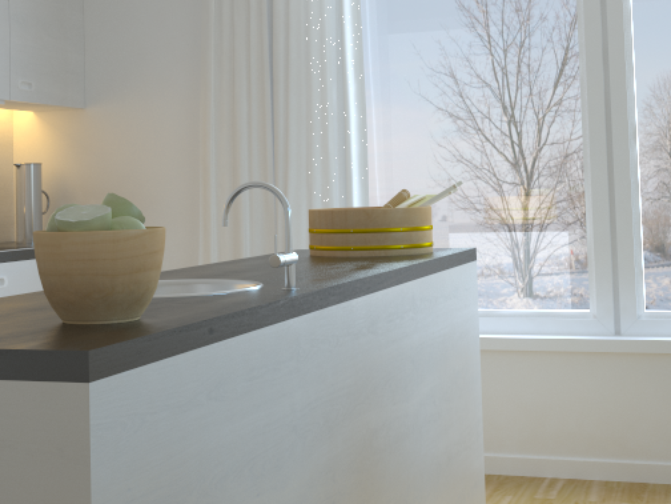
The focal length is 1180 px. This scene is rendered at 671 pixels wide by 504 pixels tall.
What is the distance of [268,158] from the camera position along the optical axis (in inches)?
196

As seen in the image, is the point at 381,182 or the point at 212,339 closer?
the point at 212,339

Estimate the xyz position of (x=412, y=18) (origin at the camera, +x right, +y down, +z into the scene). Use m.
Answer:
(0.33, -0.99, 4.93)

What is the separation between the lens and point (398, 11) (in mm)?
4944

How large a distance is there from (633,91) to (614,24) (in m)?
0.27

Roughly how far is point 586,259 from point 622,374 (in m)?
0.46

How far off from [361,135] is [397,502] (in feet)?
7.63

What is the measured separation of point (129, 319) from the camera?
1.82 m

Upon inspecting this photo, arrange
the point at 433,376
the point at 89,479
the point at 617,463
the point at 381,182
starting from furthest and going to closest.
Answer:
the point at 381,182
the point at 617,463
the point at 433,376
the point at 89,479

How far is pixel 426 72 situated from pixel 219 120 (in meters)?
0.92

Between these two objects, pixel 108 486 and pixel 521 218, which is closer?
pixel 108 486

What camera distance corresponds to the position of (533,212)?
4818 millimetres

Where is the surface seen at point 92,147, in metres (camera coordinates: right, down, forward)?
(-1.11, -0.48, 5.34)

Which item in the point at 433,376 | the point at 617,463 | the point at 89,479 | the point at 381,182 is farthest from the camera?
the point at 381,182

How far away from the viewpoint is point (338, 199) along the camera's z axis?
4925 millimetres

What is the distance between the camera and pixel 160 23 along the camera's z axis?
17.0 ft

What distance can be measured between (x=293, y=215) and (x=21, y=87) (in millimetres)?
1262

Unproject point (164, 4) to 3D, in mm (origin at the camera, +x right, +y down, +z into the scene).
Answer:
(-767, -1104, 5183)

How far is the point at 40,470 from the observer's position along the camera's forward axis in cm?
152

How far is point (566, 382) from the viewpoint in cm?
473

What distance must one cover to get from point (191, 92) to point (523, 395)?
1.91 metres

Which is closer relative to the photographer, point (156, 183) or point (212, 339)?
point (212, 339)

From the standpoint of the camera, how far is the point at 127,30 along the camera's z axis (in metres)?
5.25
